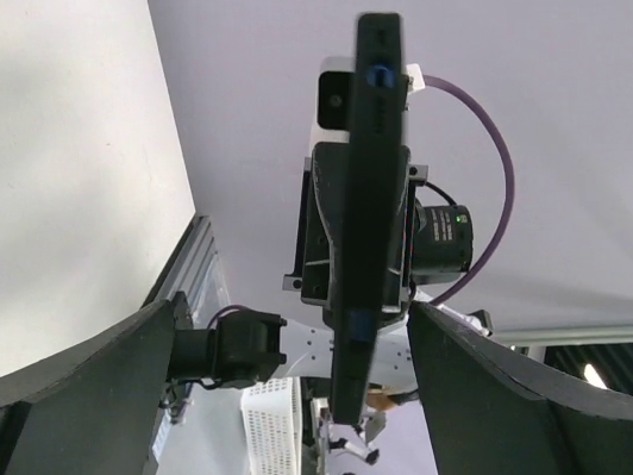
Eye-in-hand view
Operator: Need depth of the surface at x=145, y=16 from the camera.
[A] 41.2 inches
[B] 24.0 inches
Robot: B
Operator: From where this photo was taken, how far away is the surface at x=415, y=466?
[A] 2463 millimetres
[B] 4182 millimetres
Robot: B
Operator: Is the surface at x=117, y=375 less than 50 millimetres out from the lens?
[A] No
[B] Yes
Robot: A
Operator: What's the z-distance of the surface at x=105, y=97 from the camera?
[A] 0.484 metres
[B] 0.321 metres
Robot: A
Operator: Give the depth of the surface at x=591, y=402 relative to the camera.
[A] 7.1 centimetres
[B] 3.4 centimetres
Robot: A
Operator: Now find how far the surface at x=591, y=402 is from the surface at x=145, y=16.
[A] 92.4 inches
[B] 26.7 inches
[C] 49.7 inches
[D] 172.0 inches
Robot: B
